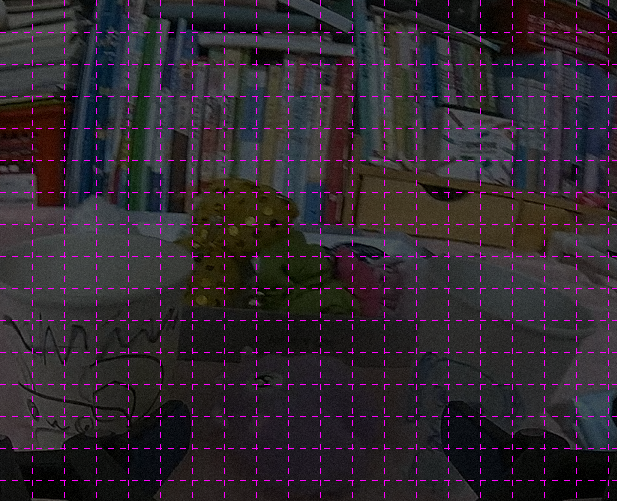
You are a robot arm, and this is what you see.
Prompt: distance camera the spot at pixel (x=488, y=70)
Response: 66cm

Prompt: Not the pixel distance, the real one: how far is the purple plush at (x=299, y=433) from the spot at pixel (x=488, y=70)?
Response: 66cm

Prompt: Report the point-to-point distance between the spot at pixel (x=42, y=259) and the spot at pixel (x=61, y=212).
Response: 41cm

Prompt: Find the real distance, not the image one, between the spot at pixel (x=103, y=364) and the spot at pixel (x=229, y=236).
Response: 17cm

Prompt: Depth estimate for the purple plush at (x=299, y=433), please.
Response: 17cm

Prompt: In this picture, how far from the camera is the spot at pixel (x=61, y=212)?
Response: 53cm

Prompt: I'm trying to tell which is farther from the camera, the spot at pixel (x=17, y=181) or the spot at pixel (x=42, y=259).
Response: the spot at pixel (x=17, y=181)

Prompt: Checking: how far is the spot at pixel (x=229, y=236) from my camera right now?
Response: 30cm

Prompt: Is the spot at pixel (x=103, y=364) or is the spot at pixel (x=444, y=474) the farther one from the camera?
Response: the spot at pixel (x=444, y=474)

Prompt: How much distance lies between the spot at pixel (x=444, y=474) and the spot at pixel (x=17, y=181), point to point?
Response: 57cm

